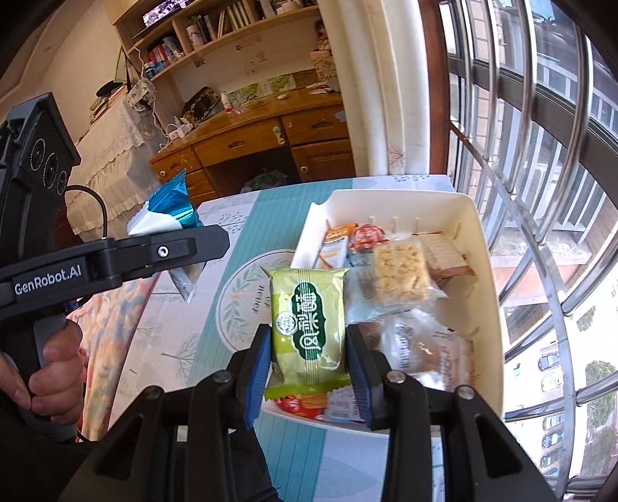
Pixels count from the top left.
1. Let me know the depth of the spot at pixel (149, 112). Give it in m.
about 1.102 m
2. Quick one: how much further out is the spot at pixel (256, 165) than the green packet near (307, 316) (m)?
about 1.450 m
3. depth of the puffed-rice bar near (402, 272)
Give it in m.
about 0.249 m
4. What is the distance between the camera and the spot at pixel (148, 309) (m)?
about 0.438 m
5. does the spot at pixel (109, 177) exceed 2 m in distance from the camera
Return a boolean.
false
